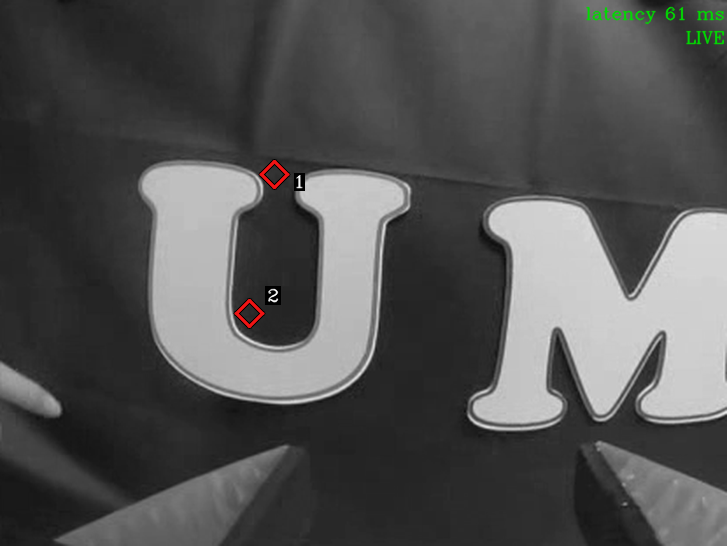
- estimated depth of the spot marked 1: 65.3 centimetres.
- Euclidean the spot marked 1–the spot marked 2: 18.5 centimetres.
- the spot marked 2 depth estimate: 66.2 centimetres.
